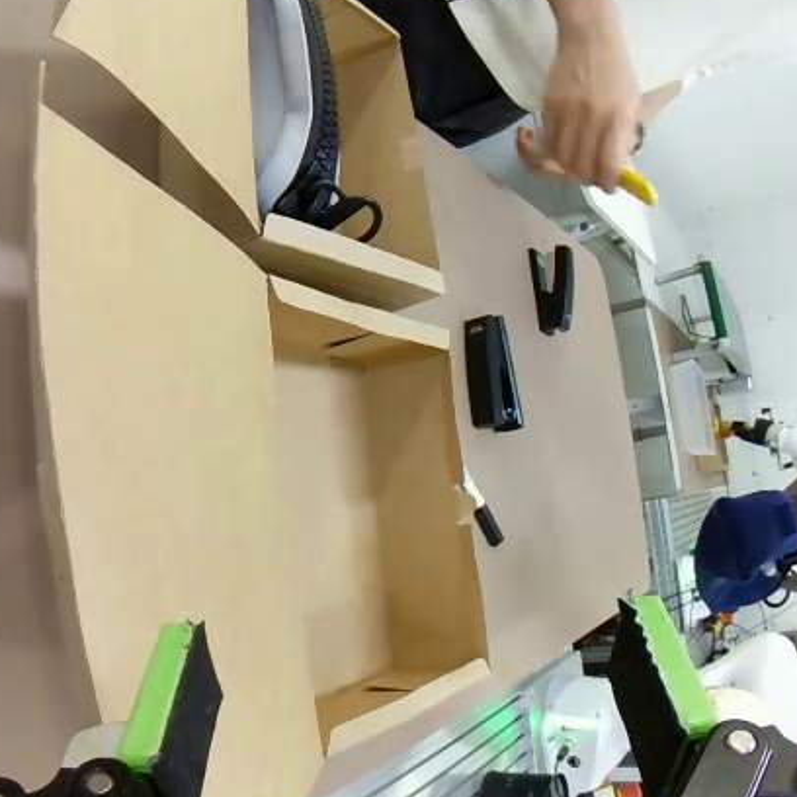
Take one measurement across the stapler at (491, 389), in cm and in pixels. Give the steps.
Actual size ≈ 12.0 cm
Opposite edges: (479, 316), (499, 430)
Size in pixels = √((499 - 479)² + (430 - 316)²) = 116 px
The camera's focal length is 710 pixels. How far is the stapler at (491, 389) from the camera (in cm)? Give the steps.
Depth = focal length × actual size / size in pixels = 710 × 12.0 / 116 = 73.4 cm
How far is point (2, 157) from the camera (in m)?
0.314
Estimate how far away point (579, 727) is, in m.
0.985
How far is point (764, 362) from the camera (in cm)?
295.3
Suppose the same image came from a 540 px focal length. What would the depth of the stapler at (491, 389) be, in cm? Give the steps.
Depth = focal length × actual size / size in pixels = 540 × 12.0 / 116 = 55.9 cm
